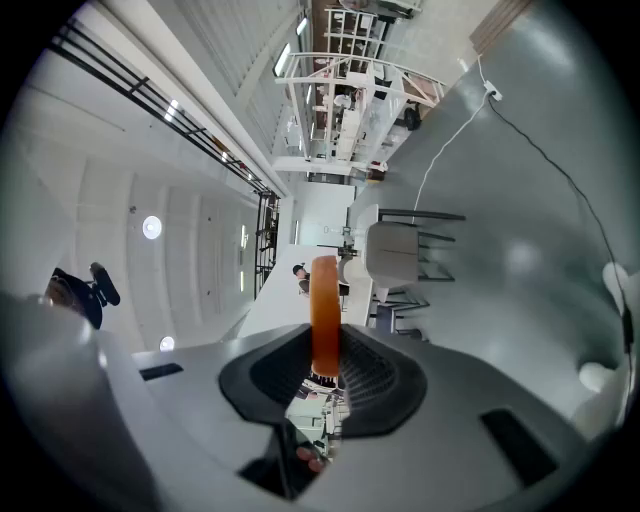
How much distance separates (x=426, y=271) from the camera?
4.376 ft

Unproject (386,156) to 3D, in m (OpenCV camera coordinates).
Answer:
(1.261, -1.969, 2.652)

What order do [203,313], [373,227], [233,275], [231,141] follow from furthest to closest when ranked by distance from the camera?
1. [233,275]
2. [203,313]
3. [231,141]
4. [373,227]

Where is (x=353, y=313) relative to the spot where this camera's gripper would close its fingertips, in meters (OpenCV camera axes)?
(0.266, 0.499, 1.186)

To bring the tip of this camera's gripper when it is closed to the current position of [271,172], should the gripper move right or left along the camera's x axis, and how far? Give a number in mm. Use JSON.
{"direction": "left", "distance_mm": 1271}

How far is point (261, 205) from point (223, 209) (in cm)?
167.9

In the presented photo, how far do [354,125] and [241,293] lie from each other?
25.457ft

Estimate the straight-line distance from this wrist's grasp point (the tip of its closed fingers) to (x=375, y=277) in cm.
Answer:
77.6

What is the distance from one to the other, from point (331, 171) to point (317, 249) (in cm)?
197.2

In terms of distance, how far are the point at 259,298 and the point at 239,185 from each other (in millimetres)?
5029

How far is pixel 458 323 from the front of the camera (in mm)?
829

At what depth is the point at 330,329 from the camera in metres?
0.098

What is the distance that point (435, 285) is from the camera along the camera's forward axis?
46.35 inches

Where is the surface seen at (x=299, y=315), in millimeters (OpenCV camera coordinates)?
(-702, 1748, 3960)

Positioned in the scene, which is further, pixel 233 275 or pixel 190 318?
pixel 233 275

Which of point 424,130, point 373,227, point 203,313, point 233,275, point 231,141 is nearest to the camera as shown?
point 373,227

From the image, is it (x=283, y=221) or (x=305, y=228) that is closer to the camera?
(x=283, y=221)

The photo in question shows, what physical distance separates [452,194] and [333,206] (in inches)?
212.55

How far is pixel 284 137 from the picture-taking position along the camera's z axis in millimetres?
2005

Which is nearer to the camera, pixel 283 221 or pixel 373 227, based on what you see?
pixel 373 227

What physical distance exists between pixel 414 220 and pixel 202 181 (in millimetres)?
6091

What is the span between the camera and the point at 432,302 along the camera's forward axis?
3.882 feet

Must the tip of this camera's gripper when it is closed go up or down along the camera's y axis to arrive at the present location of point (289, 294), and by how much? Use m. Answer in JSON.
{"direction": "down", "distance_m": 1.097}

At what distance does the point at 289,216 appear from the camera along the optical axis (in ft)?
17.448

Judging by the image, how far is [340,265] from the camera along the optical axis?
2.273 m

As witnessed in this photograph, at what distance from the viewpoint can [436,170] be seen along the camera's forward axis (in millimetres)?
1208

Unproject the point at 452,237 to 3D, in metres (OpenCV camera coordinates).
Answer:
(1.049, -0.124, 1.018)
